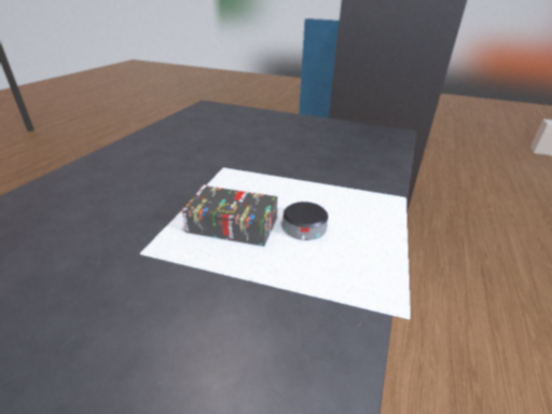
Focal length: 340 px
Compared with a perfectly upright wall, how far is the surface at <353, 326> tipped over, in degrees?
Approx. 90°
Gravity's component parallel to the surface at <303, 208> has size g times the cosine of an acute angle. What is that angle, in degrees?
Approx. 90°
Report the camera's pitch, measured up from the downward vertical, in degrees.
Approx. 57°
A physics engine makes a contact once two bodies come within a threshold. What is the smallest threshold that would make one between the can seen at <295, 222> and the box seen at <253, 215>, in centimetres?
Approx. 1.5 cm
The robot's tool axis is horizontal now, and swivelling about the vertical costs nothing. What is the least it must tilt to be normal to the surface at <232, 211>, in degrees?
Approx. 89°
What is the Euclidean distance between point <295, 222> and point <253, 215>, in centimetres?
Approx. 7.5 cm
